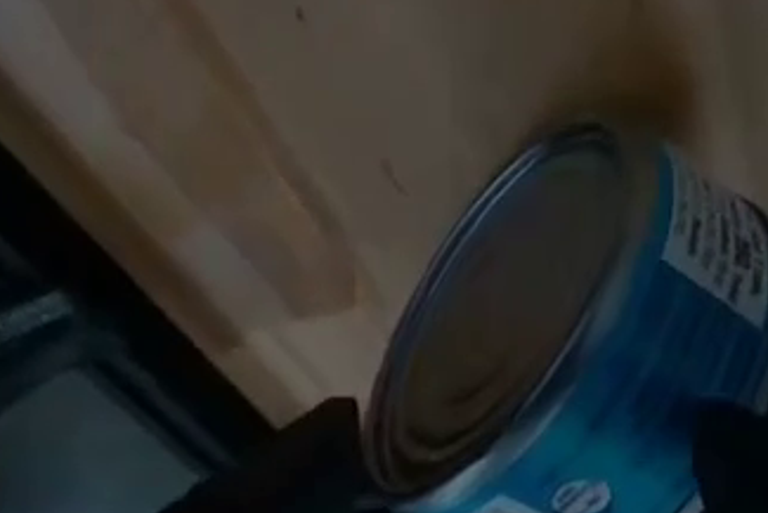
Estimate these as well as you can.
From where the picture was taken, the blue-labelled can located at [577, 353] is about 10.1 cm away.
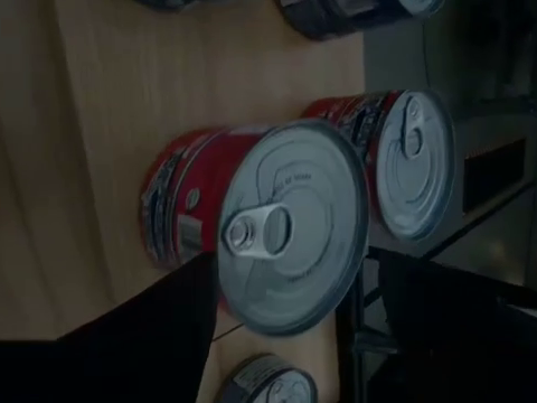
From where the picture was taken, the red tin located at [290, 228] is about 14.0 cm away.
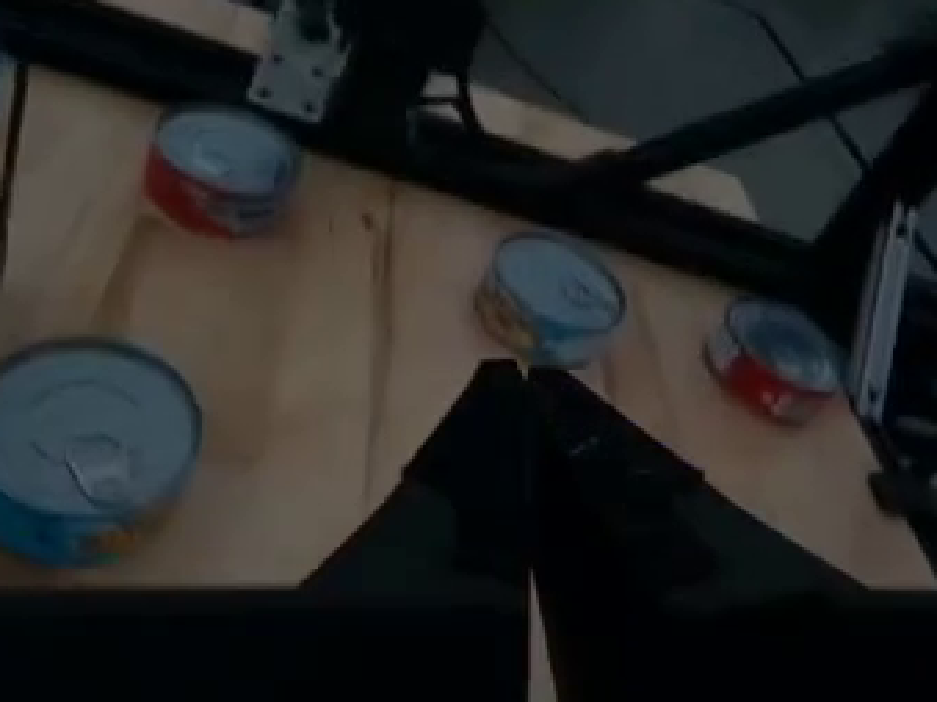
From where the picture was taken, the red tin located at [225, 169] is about 49.4 cm away.
